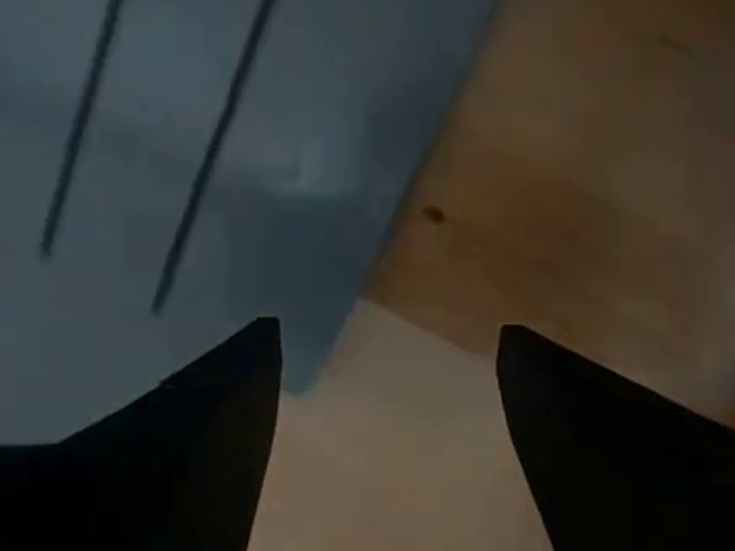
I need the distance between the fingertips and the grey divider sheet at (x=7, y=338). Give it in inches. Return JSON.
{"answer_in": 4.1}
